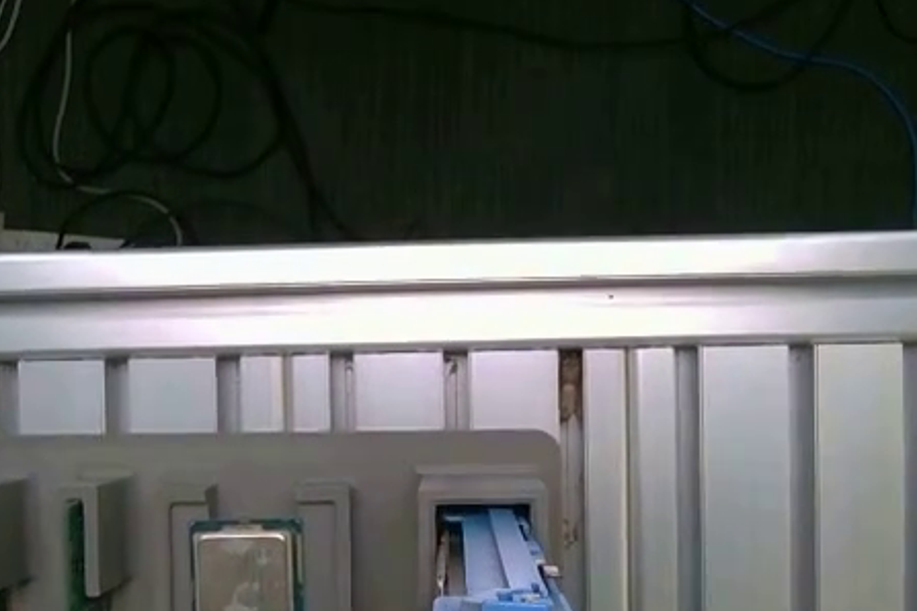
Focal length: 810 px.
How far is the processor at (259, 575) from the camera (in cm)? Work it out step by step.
Physical size ≈ 3.7 cm
Edge pixels: (189, 577), (300, 574)
Size in the image = sqrt((300 - 189)^2 + (577 - 574)^2) = 111 px
Distance = focal length * physical size / size in the image = 810 * 3.7 / 111 = 27.0 cm
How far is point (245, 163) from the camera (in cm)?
111.4
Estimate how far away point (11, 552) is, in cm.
26.7
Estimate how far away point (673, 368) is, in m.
0.28
